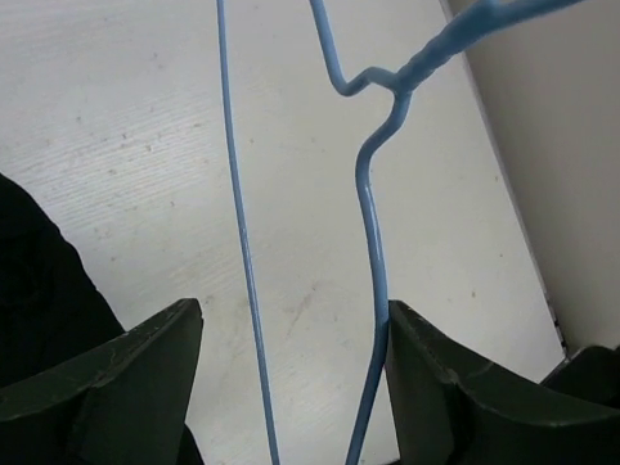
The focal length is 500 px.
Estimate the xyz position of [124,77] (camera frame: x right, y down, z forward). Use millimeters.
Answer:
(-136, -113, 373)

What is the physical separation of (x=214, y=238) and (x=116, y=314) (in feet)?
0.300

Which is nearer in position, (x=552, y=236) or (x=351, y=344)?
(x=351, y=344)

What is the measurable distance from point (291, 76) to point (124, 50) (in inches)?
5.48

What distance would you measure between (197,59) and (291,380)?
0.270m

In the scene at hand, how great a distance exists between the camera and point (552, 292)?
638mm

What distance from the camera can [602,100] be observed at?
506 mm

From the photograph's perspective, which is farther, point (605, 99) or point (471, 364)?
point (605, 99)

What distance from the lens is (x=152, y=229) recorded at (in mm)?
371

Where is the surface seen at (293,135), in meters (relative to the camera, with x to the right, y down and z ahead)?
(-0.014, -0.084, 0.441)

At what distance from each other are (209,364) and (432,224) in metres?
0.265

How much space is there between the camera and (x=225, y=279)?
1.297 ft

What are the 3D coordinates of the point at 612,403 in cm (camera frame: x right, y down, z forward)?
(8.0, 4.5, 12.9)

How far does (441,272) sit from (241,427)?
25.2cm

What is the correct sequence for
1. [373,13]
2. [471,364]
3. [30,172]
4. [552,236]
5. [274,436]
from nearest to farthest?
[471,364]
[30,172]
[274,436]
[373,13]
[552,236]

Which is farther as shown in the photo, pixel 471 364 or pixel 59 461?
pixel 471 364

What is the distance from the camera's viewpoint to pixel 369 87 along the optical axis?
489 millimetres

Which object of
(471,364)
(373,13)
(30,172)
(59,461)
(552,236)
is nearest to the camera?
(59,461)

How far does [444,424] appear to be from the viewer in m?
0.081

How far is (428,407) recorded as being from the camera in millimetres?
92

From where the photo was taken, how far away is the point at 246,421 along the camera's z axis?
15.37 inches

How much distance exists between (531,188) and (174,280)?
44.3 centimetres

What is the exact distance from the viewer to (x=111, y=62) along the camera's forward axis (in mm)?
370
